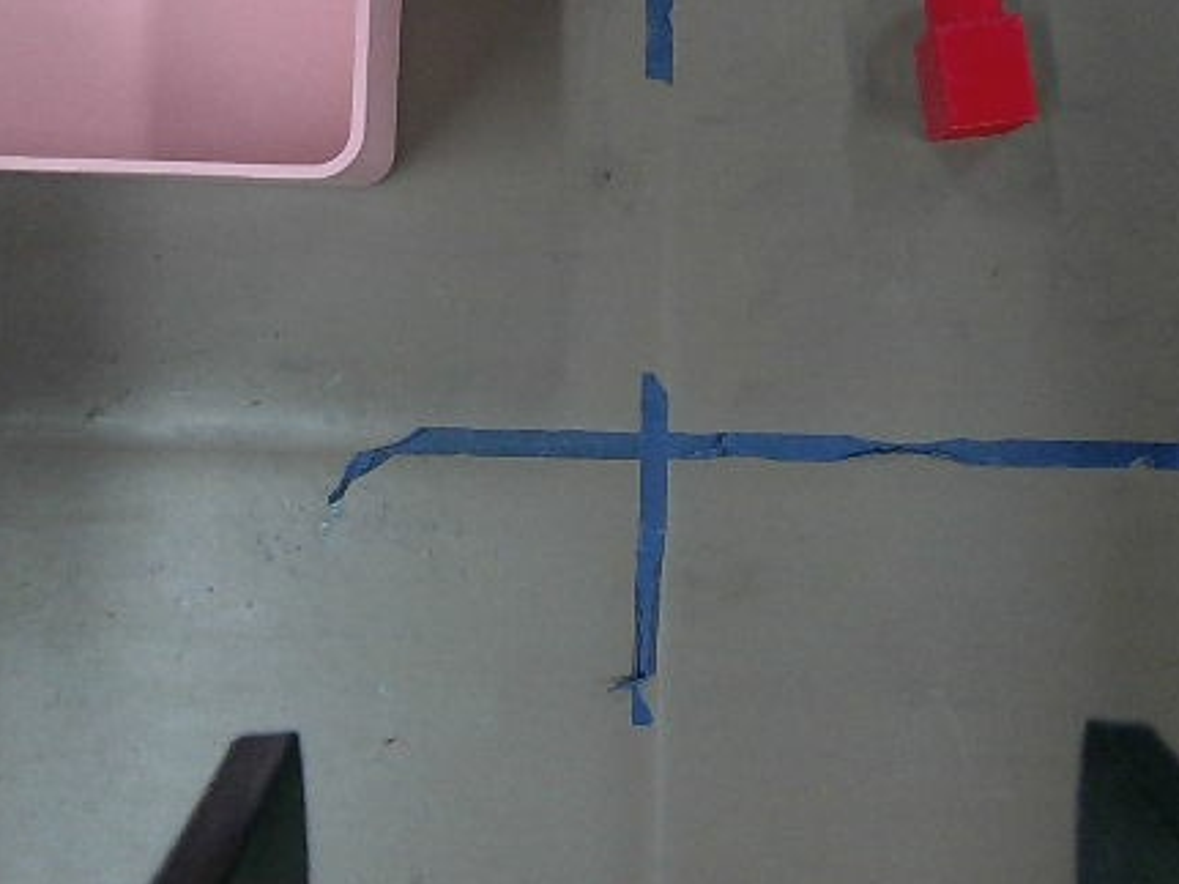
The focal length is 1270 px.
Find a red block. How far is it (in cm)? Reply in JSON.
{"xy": [969, 58], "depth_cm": 43.6}
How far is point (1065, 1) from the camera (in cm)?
46.7
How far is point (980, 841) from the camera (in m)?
0.461
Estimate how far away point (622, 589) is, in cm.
46.5
